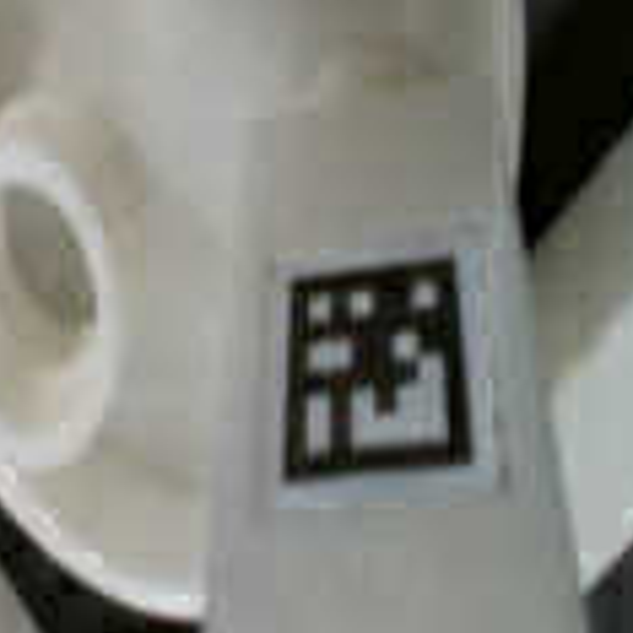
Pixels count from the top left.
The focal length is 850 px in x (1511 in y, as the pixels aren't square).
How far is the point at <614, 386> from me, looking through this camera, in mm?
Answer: 137 mm.
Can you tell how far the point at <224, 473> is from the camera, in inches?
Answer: About 3.7 in.
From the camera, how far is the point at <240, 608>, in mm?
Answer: Close to 85 mm.
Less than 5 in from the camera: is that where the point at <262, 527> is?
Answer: Yes
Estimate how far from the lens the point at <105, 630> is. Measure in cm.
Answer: Roughly 18.0 cm from the viewpoint.
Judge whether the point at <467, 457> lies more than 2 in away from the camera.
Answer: Yes
